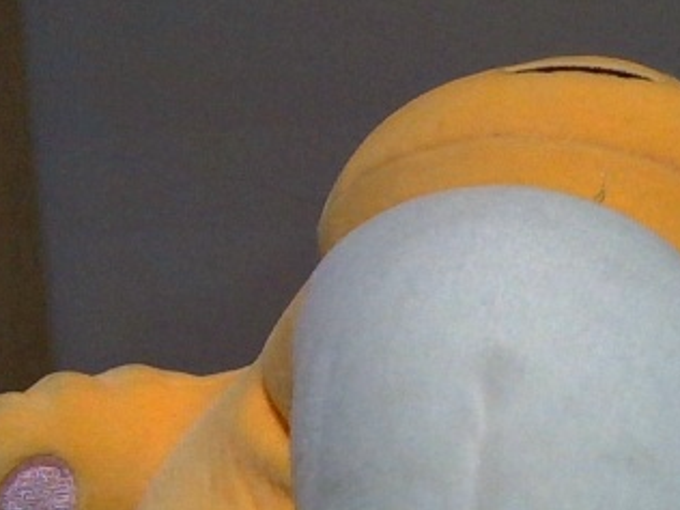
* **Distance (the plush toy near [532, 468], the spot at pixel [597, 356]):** 1 cm
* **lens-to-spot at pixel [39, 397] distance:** 16 cm
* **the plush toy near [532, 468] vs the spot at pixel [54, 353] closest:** the plush toy near [532, 468]
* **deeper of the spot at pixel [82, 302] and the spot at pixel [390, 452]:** the spot at pixel [82, 302]
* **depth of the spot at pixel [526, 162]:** 11 cm
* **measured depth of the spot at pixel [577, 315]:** 7 cm
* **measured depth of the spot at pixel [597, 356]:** 7 cm
